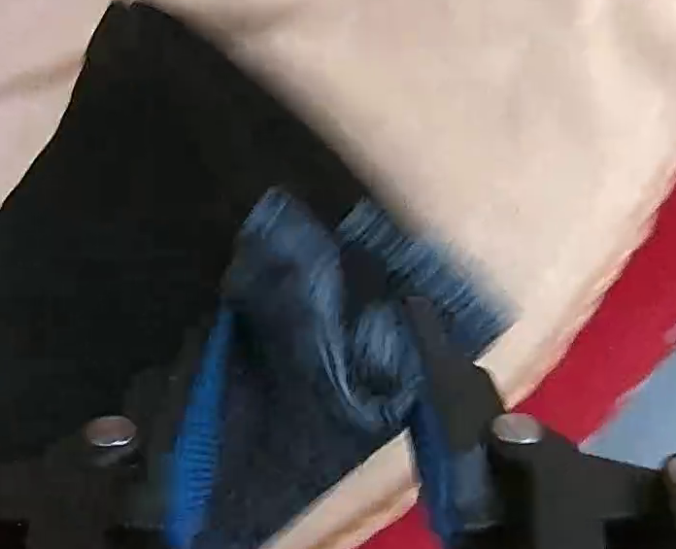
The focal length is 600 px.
- point (x=521, y=88) z-depth (centimetres): 15
- point (x=86, y=9) distance from lens (centimetres): 24
- camera-to-point (x=456, y=178) distance (centimetres): 15
- point (x=616, y=207) depth estimate (centimetres): 15
